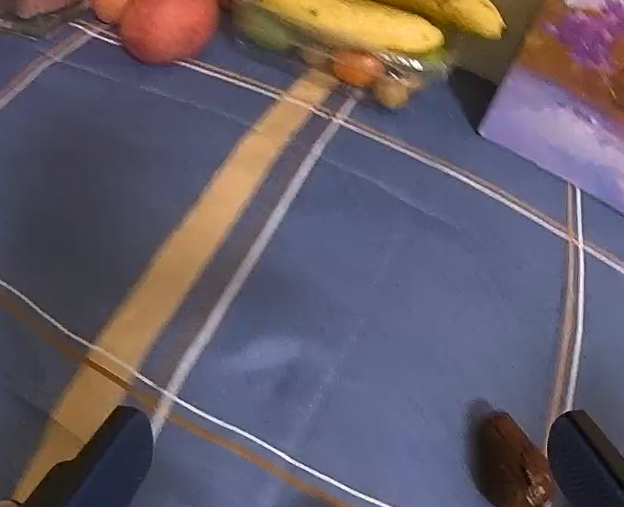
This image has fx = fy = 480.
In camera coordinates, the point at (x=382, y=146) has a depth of 33.0 centimeters.
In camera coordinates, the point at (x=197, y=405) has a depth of 20.8 centimeters.
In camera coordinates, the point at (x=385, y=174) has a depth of 31.5 centimeters.
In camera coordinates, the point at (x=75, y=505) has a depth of 6.9 centimeters.
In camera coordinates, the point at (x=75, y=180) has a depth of 26.6 centimeters.
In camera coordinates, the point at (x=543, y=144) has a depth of 35.0 centimeters.
